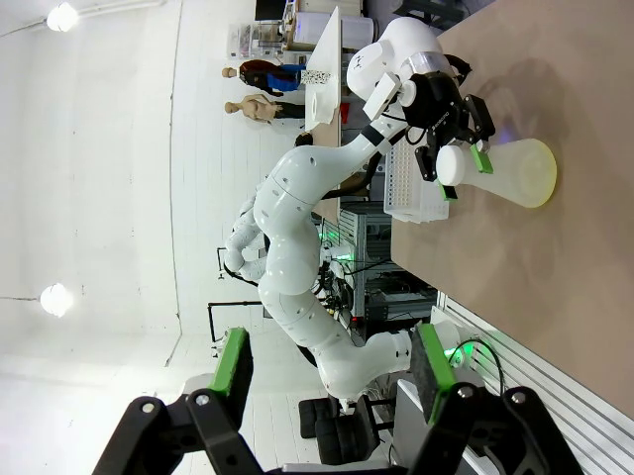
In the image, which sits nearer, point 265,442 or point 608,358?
point 608,358

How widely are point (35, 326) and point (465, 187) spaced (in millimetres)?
6336

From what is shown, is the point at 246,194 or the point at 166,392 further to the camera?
the point at 246,194

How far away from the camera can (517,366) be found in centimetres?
67.6

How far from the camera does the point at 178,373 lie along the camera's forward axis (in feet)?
13.073

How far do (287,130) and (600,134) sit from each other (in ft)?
15.692

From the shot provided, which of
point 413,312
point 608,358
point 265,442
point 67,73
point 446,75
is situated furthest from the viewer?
point 67,73

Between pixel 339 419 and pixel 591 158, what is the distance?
268.7cm

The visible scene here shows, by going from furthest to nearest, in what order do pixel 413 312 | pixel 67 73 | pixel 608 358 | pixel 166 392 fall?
pixel 67 73 > pixel 166 392 > pixel 413 312 > pixel 608 358

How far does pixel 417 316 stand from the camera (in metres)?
2.265

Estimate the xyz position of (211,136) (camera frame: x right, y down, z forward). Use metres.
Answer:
(-1.475, -1.471, 4.654)

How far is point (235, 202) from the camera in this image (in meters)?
4.860

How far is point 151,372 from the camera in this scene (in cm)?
391.3

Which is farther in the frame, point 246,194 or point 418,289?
point 246,194

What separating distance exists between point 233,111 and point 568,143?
4.643m

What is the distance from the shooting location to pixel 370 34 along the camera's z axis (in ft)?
11.289

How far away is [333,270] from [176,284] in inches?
139.29

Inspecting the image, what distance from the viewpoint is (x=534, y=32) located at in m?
0.421

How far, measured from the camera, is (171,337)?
4828mm

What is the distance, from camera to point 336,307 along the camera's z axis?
2.246 m

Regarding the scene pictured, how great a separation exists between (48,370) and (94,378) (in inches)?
30.13

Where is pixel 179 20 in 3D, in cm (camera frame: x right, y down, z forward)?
(-201.9, -324.0, 425.0)

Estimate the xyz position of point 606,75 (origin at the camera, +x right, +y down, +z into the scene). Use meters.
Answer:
(0.363, -0.211, 0.309)
